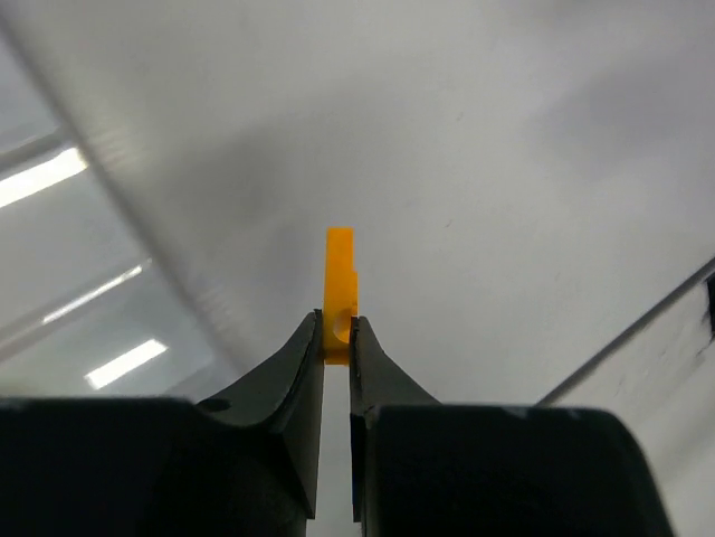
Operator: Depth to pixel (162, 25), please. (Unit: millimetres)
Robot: Close to 231 millimetres.
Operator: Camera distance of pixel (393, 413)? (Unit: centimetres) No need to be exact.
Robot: 3 centimetres.
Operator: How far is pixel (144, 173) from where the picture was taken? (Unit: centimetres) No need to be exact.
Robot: The depth is 24 centimetres.
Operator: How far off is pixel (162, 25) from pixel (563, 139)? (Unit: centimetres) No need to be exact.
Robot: Roughly 31 centimetres.
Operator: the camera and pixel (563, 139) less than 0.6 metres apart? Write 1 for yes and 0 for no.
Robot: 1
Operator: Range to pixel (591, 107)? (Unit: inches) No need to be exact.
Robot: Roughly 15 inches.
